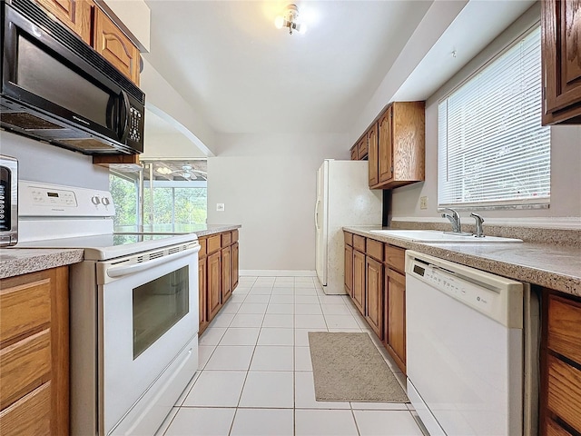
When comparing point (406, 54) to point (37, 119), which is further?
point (406, 54)

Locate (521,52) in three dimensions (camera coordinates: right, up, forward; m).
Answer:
(1.34, 0.96, 1.61)

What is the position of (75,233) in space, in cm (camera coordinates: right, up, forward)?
(-119, -9, 154)

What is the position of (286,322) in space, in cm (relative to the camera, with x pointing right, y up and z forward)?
(-4, -100, 263)

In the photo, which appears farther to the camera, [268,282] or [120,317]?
[268,282]

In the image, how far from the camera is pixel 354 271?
3.01 meters

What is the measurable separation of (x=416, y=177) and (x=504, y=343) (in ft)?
7.29

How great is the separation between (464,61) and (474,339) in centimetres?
206

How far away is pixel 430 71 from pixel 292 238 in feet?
10.4

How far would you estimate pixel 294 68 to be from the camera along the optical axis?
2727mm

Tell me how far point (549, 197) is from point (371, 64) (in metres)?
1.91

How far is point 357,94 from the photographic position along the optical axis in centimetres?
334

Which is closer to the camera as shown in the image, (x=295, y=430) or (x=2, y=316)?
(x=2, y=316)

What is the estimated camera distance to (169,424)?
133cm

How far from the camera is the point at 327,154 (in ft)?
15.6

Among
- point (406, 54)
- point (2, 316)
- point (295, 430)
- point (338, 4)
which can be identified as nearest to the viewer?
point (2, 316)

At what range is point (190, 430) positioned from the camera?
130 centimetres

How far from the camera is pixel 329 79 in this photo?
2.95m

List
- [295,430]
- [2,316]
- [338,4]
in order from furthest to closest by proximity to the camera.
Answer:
[338,4] → [295,430] → [2,316]

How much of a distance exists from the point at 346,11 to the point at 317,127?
2.55m

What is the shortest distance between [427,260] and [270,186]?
3.75 m

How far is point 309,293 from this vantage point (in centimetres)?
365

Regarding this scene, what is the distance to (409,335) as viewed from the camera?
141cm
